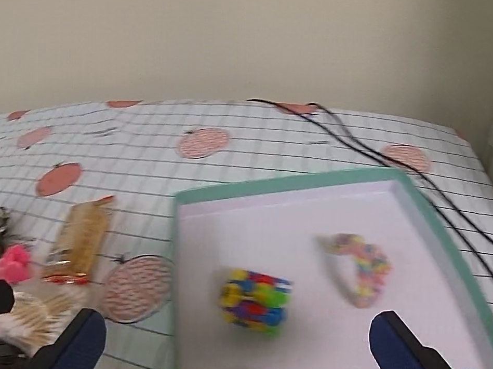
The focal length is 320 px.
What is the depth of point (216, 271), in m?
0.26
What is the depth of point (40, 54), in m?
0.51
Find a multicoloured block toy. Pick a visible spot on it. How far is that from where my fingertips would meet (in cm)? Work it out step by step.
Where the fingertips would meet: at (237, 306), depth: about 12.9 cm
Multicoloured block toy: at (253, 300), depth: about 20.1 cm
Forward = object depth - fingertip depth = 20.1 - 12.9 = 7.2 cm
Right of the fingertips: about 1.1 cm
Down from the fingertips: about 1.7 cm
Total distance = sqrt(forward^2 + right^2 + down^2) = sqrt(7.2^2 + 1.1^2 + 1.7^2) = 7.5 cm
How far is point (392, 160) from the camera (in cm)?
34.5
